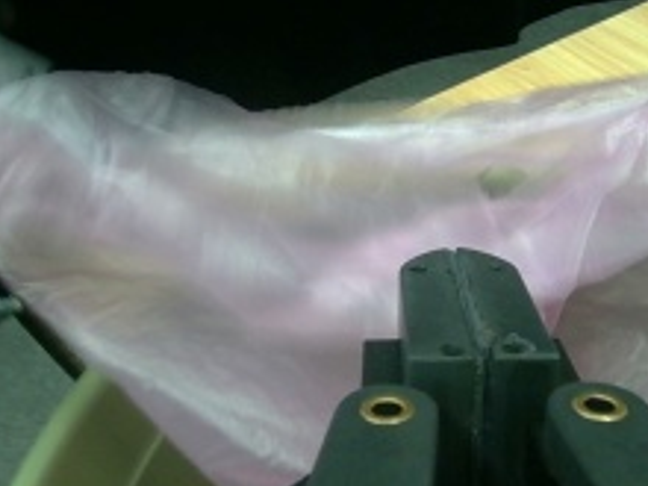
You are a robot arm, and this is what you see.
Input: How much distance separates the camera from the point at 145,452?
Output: Approximately 0.19 m.
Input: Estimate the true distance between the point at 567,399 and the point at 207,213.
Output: Approximately 0.10 m.
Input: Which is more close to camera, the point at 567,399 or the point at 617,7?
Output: The point at 567,399.
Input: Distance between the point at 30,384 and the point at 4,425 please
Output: Approximately 0.09 m.
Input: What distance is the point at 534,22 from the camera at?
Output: Approximately 1.56 m.
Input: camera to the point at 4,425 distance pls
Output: Approximately 1.31 m.
